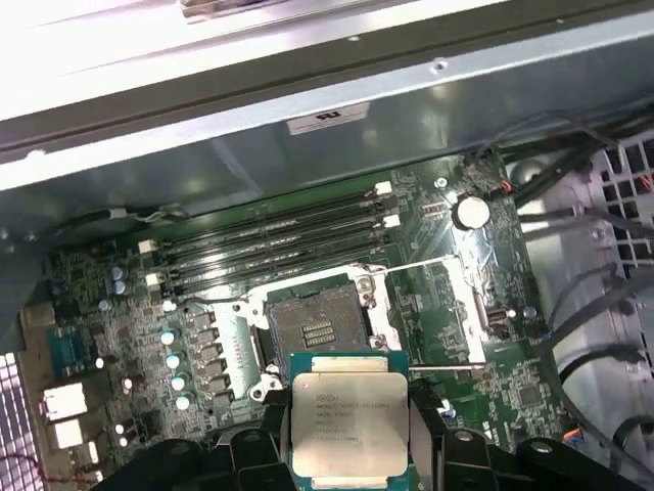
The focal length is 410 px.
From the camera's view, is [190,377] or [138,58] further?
[138,58]

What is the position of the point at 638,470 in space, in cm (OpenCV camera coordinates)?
(18.6, 13.1, 24.0)

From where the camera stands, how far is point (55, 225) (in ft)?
0.660

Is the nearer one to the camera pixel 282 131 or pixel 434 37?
pixel 434 37

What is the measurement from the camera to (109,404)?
0.841ft

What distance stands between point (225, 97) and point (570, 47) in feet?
0.327

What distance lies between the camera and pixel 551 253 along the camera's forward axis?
0.276 meters

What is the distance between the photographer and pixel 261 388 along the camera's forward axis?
0.843 ft

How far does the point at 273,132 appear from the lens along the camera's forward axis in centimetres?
14.9

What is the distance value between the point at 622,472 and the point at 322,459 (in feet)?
0.750

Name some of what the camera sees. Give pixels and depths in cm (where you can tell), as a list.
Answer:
- wire lever (449, 365)
- CPU socket (317, 327): 25.6 cm
- motherboard (510, 389): 25.9 cm

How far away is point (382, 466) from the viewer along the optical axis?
14.4 cm

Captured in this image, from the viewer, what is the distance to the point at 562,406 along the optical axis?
258 millimetres

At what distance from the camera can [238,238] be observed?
10.18 inches

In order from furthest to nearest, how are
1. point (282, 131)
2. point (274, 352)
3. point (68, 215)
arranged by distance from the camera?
point (274, 352) > point (68, 215) > point (282, 131)

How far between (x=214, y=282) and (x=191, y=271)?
0.052ft

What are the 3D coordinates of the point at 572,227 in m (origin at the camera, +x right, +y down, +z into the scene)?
(0.170, -0.016, 0.277)

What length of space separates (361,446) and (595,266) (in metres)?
0.224
